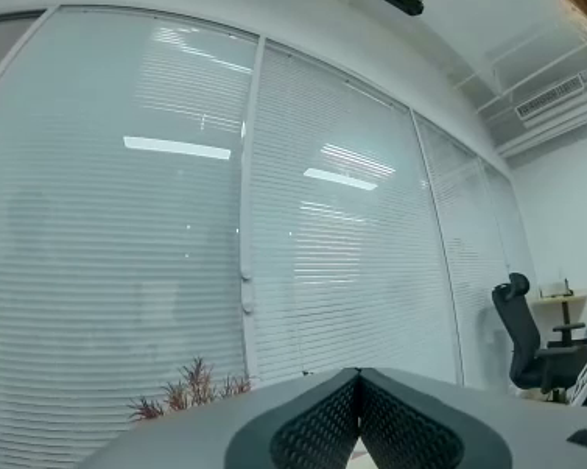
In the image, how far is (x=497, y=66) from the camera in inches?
77.44

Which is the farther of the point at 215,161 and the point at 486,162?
the point at 486,162

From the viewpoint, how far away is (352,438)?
8.0cm

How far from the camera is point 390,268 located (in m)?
0.974

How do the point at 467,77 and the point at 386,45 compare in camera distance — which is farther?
the point at 467,77

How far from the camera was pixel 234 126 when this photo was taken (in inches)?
35.73

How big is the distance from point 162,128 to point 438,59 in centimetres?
308.7

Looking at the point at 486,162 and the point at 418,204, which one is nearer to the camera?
the point at 418,204

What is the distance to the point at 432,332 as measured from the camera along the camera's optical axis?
956 millimetres

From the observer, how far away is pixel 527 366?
33.49 inches

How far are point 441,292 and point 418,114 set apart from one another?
1.348 metres

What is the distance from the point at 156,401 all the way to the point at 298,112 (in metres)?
1.193

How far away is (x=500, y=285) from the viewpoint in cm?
110.2

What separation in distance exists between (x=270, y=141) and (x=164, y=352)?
818 mm

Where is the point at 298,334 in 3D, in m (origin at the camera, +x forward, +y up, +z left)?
(0.746, -0.329, -0.006)

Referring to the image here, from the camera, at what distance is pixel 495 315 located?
4.147 ft

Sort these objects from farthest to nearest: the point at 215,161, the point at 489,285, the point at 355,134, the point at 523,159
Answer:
the point at 523,159 → the point at 489,285 → the point at 355,134 → the point at 215,161

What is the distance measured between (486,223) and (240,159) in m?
1.923

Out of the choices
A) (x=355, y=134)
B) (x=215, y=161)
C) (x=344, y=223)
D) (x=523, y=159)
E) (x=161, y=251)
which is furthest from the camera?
(x=523, y=159)

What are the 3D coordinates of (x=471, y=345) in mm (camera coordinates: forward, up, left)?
(1057, -677, -1048)

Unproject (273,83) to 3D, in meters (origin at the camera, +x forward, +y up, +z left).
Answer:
(1.049, 0.710, 0.123)

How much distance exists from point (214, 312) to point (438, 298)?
106.4 cm

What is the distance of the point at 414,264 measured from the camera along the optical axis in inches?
41.35
